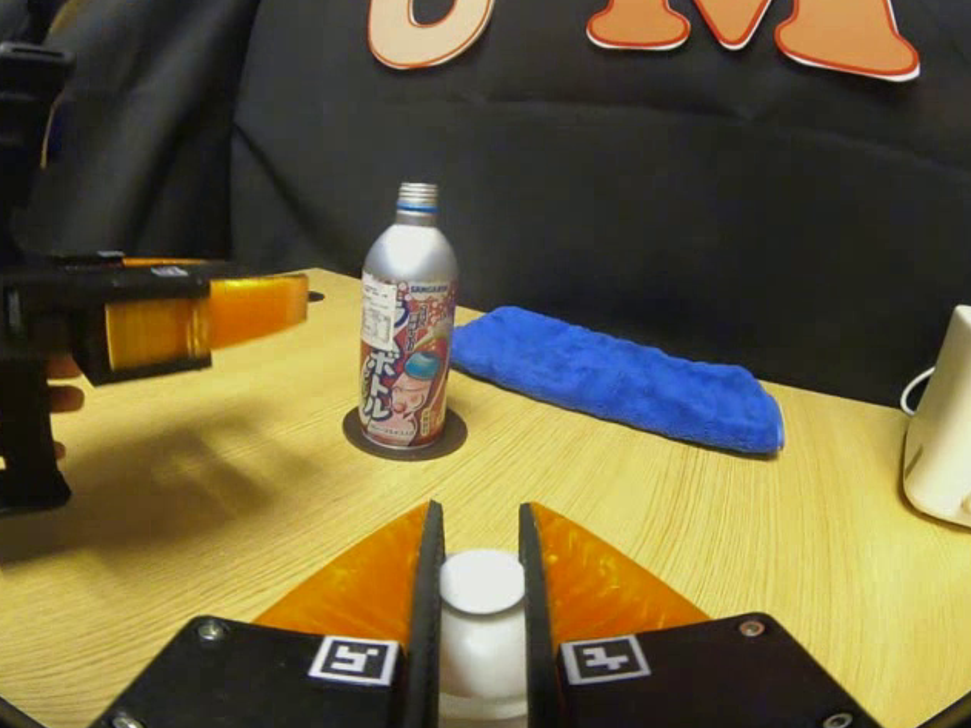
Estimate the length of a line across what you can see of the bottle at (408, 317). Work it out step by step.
True size ~ 5.7 cm
Opposite edges: (362, 316), (453, 319)
Size in pixels = sqrt((453 - 362)**2 + (319 - 316)**2) = 91 px
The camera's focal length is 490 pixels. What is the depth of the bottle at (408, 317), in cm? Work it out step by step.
Depth = focal length * true size / size in pixels = 490 * 5.7 / 91 = 30.7 cm
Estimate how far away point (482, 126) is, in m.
0.59
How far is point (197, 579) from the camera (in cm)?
17.6
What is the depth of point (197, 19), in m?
0.74
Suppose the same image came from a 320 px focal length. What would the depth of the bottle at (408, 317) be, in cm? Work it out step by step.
Depth = focal length * true size / size in pixels = 320 * 5.7 / 91 = 20.0 cm
